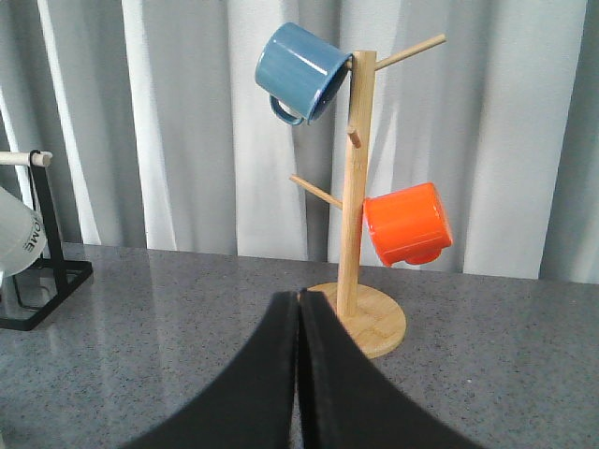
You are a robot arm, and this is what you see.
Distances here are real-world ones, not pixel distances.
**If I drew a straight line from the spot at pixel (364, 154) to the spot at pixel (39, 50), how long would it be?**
47.9 cm

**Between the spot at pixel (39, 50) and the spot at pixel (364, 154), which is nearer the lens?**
The spot at pixel (364, 154)

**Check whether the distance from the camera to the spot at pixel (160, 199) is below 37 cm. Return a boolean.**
False

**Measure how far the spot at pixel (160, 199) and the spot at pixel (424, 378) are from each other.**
41.8 cm

